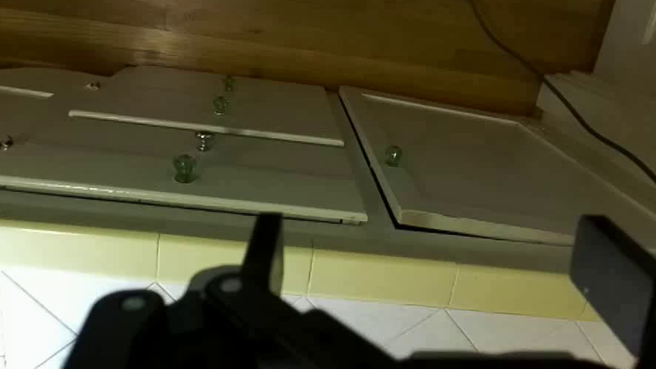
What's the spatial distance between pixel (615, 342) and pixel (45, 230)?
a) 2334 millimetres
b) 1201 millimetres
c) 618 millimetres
c) 618 millimetres
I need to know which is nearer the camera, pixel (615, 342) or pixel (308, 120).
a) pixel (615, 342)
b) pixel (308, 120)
a) pixel (615, 342)
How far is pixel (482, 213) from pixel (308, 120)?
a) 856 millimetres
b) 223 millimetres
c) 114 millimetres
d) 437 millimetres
d) 437 millimetres
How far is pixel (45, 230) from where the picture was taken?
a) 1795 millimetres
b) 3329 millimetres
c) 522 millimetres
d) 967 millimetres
c) 522 millimetres
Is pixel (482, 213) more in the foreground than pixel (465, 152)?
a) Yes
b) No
a) Yes
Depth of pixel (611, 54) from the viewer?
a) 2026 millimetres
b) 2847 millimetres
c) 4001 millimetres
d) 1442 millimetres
d) 1442 millimetres
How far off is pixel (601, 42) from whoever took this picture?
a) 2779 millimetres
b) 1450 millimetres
b) 1450 millimetres
